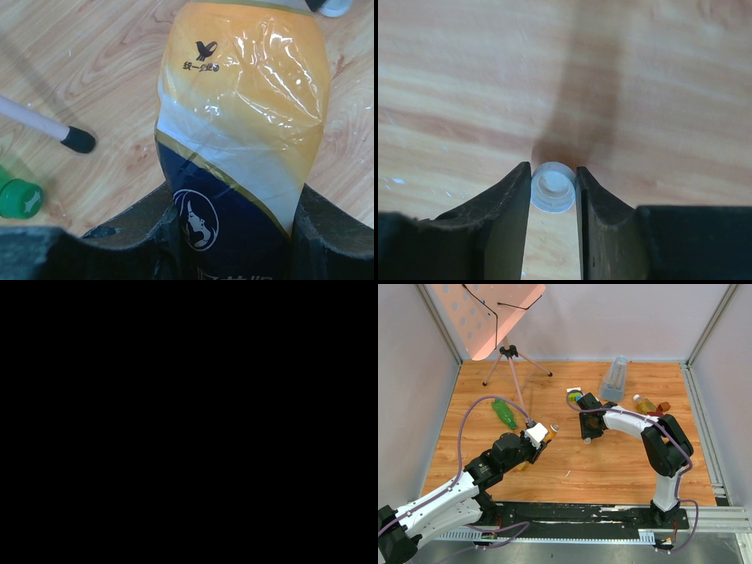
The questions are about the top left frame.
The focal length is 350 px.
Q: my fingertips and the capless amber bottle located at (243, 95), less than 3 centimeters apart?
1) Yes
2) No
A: 2)
